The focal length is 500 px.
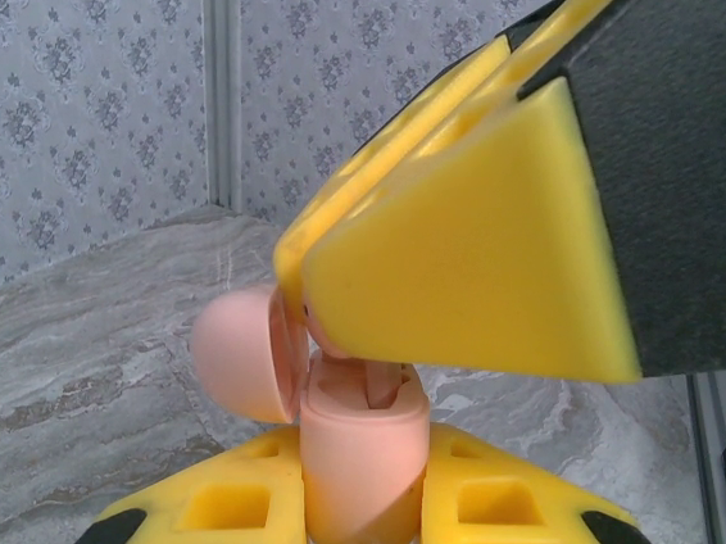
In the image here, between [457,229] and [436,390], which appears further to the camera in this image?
[436,390]

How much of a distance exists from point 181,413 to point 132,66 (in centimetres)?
49.1

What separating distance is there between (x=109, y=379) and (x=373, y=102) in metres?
0.512

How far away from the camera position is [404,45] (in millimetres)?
685

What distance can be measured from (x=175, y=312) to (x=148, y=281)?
81 millimetres

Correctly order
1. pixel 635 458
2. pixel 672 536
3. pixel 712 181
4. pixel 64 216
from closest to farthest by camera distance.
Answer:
pixel 712 181, pixel 672 536, pixel 635 458, pixel 64 216

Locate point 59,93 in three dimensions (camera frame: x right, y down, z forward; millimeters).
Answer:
(-360, -212, 578)

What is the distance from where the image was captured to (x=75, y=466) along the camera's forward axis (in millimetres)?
360

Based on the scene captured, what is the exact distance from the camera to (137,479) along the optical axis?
358 mm

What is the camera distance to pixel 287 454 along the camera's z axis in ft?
0.254

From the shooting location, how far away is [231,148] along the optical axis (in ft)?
2.812

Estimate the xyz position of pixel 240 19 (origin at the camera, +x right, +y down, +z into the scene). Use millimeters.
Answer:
(-191, -392, 771)

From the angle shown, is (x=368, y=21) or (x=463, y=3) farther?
(x=368, y=21)

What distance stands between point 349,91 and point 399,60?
0.088m

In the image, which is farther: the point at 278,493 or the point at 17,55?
the point at 17,55

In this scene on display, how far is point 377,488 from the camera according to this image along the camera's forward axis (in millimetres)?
71

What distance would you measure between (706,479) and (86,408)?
20.32 inches

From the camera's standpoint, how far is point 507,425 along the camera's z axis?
0.455 metres

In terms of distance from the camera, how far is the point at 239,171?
88.2 centimetres

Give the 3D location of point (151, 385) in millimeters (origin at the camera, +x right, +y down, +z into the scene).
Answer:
(-190, 102, 445)

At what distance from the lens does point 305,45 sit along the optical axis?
2.444 ft

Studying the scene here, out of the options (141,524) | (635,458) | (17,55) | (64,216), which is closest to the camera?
(141,524)

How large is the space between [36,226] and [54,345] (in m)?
0.208
